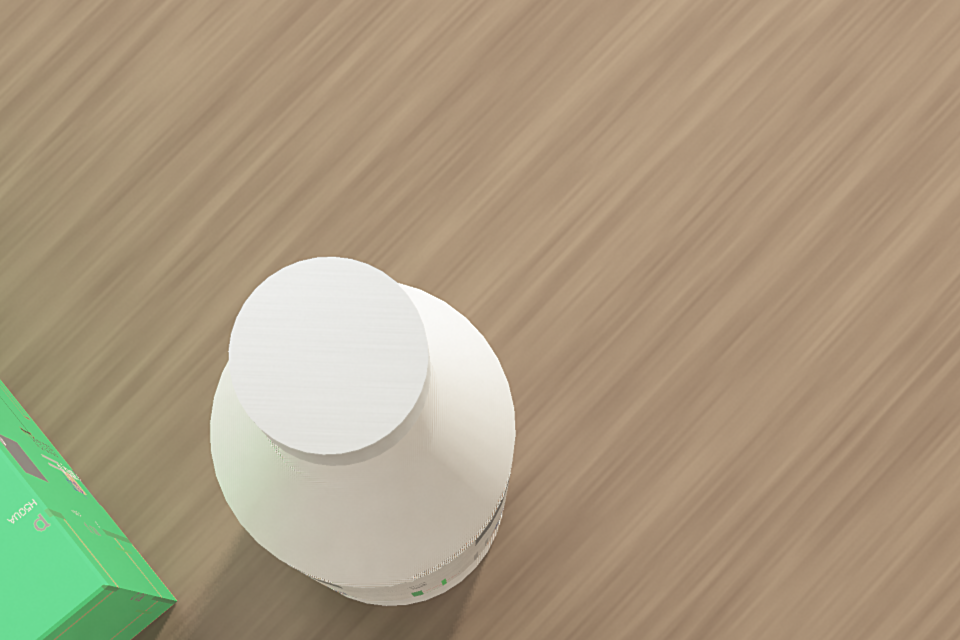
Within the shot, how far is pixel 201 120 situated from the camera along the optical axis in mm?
541

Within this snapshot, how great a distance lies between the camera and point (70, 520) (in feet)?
1.451

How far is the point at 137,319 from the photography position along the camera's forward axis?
0.532 meters

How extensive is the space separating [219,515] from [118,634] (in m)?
0.046

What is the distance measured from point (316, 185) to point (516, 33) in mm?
70

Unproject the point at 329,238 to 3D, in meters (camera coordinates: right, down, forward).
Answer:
(-0.041, -0.022, 0.536)

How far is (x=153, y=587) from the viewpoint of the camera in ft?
1.611

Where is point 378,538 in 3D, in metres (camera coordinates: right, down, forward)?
(-0.019, 0.040, 0.365)

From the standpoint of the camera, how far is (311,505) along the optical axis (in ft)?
1.163

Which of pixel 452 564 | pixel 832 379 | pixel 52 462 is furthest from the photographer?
pixel 832 379

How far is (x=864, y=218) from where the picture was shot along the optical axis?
53.7cm

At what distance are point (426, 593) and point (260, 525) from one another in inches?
4.51

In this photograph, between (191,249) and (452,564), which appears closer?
(452,564)

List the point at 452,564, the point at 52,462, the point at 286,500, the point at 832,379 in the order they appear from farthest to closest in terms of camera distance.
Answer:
the point at 832,379, the point at 52,462, the point at 452,564, the point at 286,500

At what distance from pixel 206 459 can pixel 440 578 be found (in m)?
0.107

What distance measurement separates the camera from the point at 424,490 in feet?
1.171

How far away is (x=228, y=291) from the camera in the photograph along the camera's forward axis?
1.749 feet

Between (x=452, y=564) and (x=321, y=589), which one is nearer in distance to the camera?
(x=452, y=564)

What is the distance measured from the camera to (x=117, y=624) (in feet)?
1.563

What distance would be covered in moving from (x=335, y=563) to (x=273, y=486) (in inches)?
1.00

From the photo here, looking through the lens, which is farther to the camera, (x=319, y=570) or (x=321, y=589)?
(x=321, y=589)

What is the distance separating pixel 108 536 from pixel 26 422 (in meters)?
0.044

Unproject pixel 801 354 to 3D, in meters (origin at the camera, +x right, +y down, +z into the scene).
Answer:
(0.086, 0.009, 0.531)
